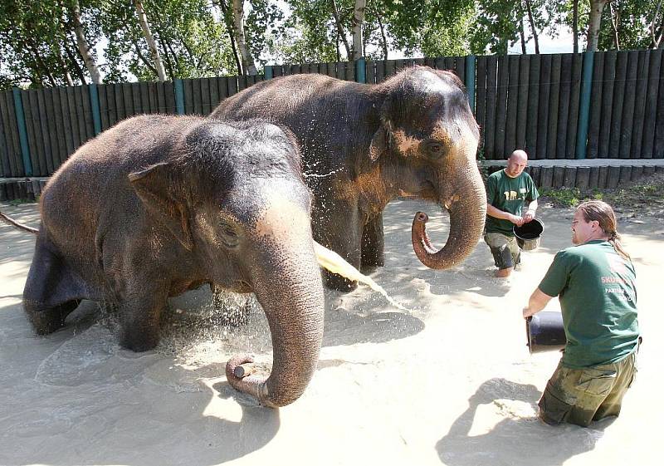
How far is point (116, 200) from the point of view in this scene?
3.69 m

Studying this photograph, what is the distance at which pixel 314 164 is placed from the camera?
446 centimetres

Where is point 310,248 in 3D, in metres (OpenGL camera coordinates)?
(-0.10, -0.07, -2.57)

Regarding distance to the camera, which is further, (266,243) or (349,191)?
(349,191)

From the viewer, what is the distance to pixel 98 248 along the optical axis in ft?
12.7

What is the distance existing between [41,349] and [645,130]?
10.8 m

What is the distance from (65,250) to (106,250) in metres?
0.82

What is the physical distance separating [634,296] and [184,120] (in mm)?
3054

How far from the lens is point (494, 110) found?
10797 millimetres

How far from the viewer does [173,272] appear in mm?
3592

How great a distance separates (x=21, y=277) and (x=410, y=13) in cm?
1156

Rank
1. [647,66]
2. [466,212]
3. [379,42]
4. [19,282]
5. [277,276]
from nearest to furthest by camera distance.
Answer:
[277,276] < [466,212] < [19,282] < [647,66] < [379,42]

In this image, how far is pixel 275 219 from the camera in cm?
253

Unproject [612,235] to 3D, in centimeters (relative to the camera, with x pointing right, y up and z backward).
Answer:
(151, -1, -292)

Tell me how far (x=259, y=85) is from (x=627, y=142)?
8399 millimetres

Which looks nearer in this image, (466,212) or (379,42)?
(466,212)

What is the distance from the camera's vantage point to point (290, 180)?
2.78m

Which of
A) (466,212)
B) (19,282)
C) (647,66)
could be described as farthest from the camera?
(647,66)

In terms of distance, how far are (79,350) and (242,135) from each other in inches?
89.5

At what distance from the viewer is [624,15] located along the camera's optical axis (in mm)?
17219

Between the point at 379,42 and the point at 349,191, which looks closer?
the point at 349,191

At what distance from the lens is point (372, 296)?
5.07 meters

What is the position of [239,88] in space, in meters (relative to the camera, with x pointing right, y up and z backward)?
(-2.03, 3.18, -11.93)
